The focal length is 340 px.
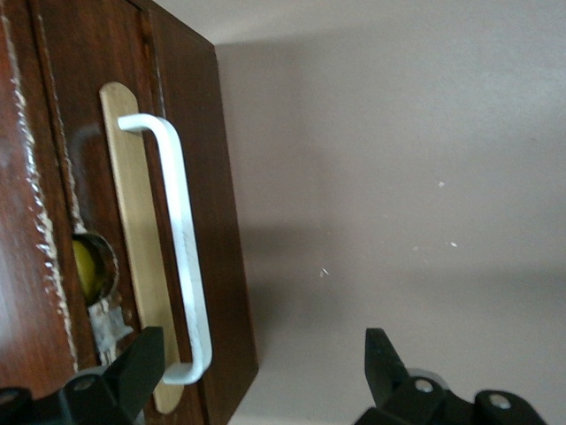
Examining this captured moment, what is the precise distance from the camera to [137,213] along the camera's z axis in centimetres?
20.6

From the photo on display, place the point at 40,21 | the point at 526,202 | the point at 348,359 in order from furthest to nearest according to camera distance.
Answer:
the point at 348,359 > the point at 526,202 > the point at 40,21

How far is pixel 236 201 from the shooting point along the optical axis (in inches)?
14.10

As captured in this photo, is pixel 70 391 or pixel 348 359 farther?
pixel 348 359

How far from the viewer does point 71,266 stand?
6.44 inches

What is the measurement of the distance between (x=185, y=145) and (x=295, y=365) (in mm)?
255

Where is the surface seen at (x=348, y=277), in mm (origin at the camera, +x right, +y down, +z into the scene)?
(62, 60, 338)

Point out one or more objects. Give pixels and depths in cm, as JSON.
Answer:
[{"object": "yellow block", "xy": [86, 266], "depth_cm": 17.3}]

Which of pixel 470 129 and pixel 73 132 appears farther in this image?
pixel 470 129

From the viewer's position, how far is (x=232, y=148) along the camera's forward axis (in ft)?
1.151

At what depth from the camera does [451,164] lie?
298 millimetres

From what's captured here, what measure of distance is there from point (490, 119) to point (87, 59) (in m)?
0.296

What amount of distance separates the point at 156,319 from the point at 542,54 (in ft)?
1.134

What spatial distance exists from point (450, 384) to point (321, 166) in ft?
0.801

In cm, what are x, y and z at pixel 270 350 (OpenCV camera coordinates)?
(-1.7, 14.6, 37.4)

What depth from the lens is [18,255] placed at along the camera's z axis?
0.160 m

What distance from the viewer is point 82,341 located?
166 mm

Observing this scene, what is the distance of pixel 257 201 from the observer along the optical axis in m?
0.352
